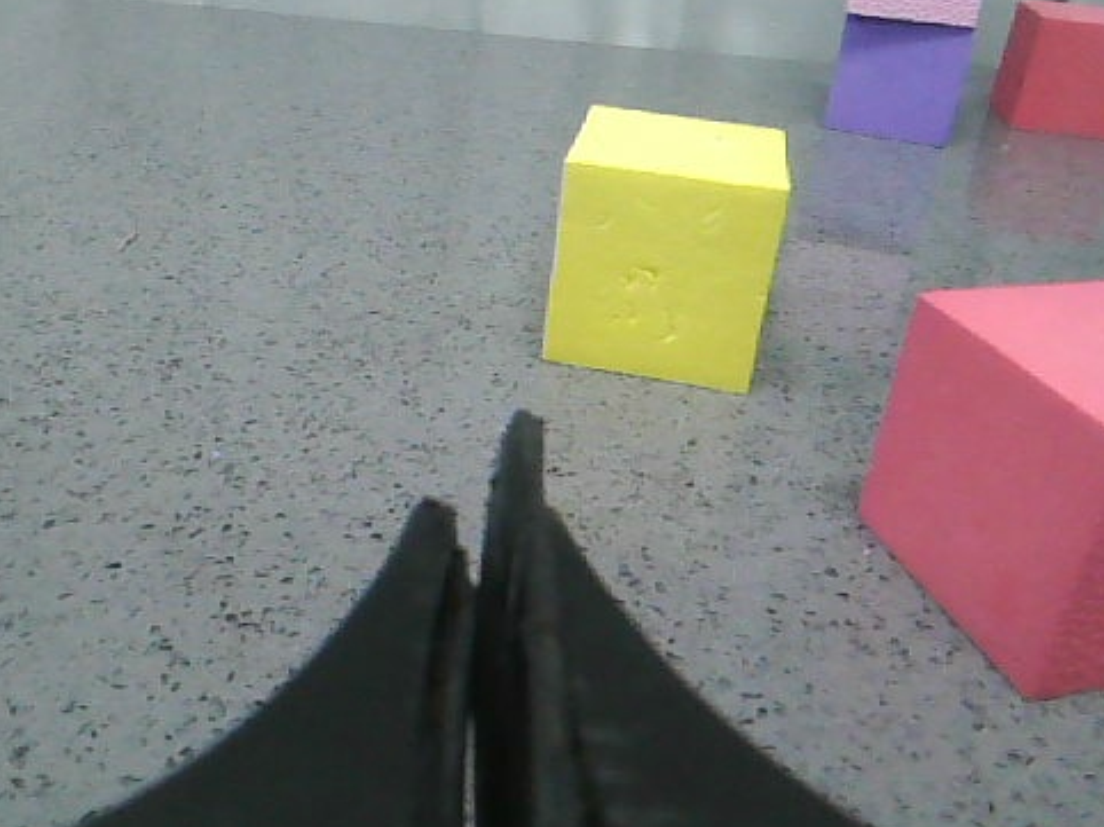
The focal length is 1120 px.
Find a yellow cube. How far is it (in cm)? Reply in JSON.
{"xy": [674, 202], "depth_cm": 30.1}
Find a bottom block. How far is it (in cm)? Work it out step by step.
Pixel: (899, 83)
Endpoints: (837, 66), (963, 90)
Span in the image = √((963 - 837)² + (90 - 66)²) = 128 px
Real span ≈ 6.1 cm
Depth = focal length × real span / span in the image = 1120 × 6.1 / 128 = 53.4 cm
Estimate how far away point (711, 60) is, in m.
0.717
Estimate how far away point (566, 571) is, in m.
0.102
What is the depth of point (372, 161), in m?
0.482
